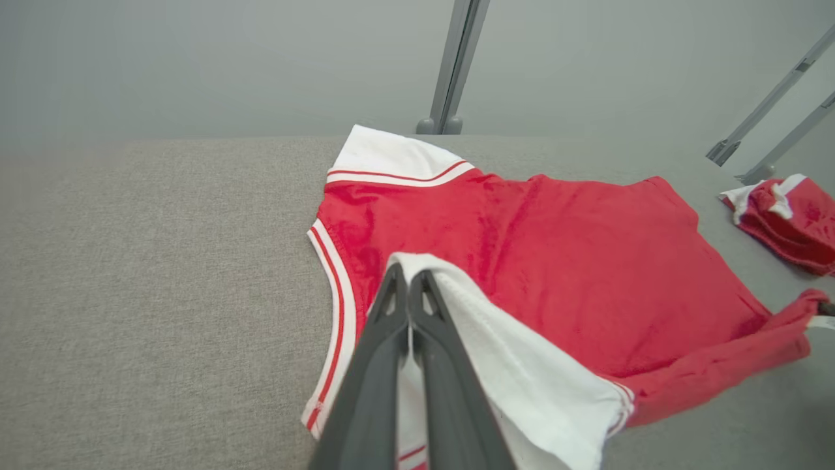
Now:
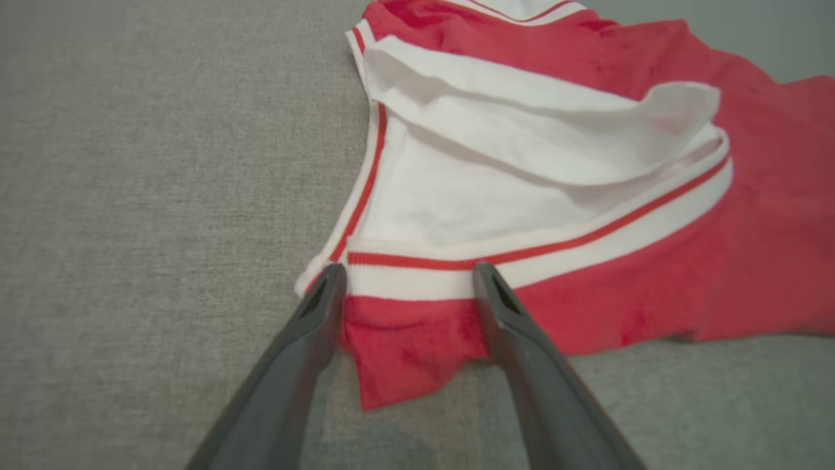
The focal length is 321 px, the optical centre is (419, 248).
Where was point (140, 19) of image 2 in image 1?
[153, 226]
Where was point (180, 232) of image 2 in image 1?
[219, 408]
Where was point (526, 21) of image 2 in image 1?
[431, 180]
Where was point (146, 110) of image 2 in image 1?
[178, 316]
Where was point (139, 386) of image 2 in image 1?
out of view
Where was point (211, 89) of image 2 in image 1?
[219, 290]
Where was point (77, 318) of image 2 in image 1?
out of view
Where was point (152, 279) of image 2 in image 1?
[208, 443]
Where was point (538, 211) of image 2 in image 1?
hidden
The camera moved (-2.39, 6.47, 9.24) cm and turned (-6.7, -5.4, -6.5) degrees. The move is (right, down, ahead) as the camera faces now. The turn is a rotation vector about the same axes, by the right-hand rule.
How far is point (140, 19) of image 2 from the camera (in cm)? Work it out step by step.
In image 1: (153, 226)
Lens distortion: too large to triangulate
Estimated depth ≈ 18.1 cm
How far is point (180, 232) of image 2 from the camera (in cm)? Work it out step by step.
In image 1: (219, 408)
Lens distortion: small
Corrected for the turn = (219, 408) rotated by (6.7, 5.4, 6.5) degrees = (253, 337)
Parallax in y = 337 - 232 = 105 px
Pixels from centre = 337 - 248 = 89 px
Depth = (focal length × move down - pixels from centre × move ahead) / parallax = (321 × 6.47 - 89 × 9.24) / 105 = (2076.87 - 822.36) / 105 = 1254.51 / 105 = 11.9 cm
